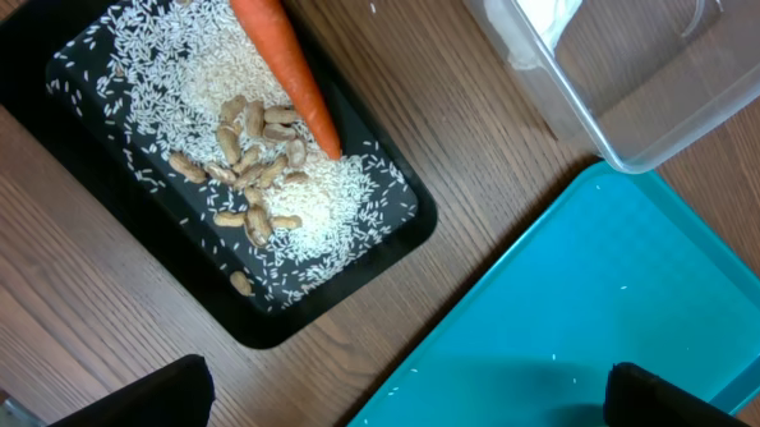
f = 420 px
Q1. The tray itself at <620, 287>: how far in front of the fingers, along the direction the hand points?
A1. 24.9 centimeters

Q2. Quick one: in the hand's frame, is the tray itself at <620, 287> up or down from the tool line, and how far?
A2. 14.2 centimeters down

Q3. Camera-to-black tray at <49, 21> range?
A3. 27.5 centimeters

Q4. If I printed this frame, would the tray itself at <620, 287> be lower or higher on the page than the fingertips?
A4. higher

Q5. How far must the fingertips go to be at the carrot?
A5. 26.1 centimeters

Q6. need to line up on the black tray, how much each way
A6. 24.1 centimeters to the left, 7.7 centimeters up

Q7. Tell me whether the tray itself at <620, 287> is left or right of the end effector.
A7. right

